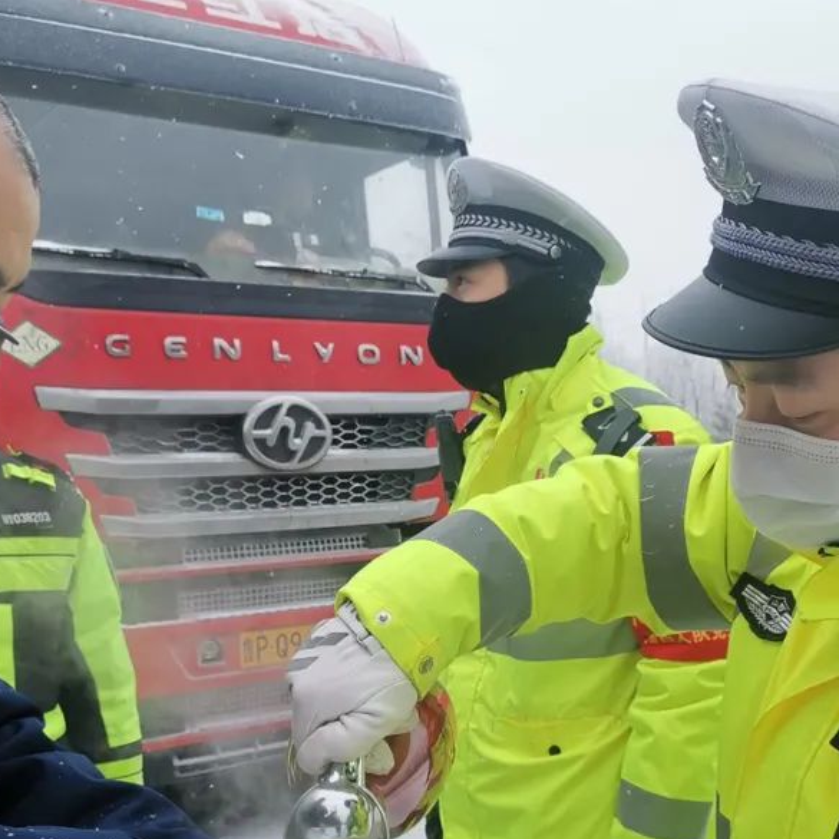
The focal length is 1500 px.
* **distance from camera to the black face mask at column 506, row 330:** 6.0 ft
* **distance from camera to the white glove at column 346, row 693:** 3.3 ft
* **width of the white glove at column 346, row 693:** 0.3 ft
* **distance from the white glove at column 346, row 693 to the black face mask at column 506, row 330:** 2.9 ft
